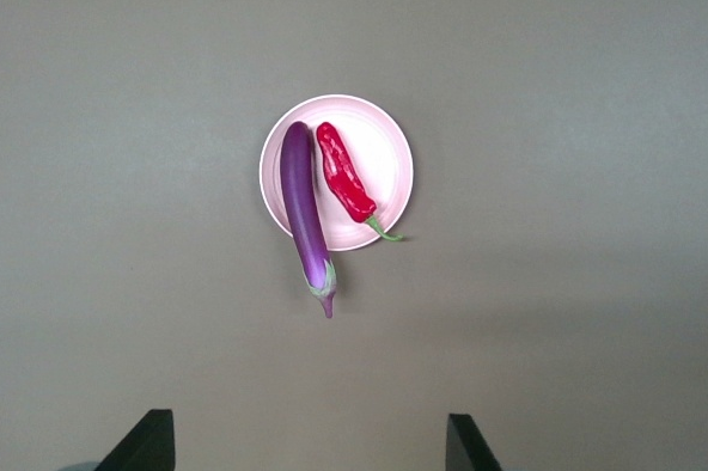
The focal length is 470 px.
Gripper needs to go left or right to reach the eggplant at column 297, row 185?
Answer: left
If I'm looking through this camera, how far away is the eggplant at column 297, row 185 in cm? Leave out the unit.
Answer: 57.1
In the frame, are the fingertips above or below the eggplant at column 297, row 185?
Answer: below
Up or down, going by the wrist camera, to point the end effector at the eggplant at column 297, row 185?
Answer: up
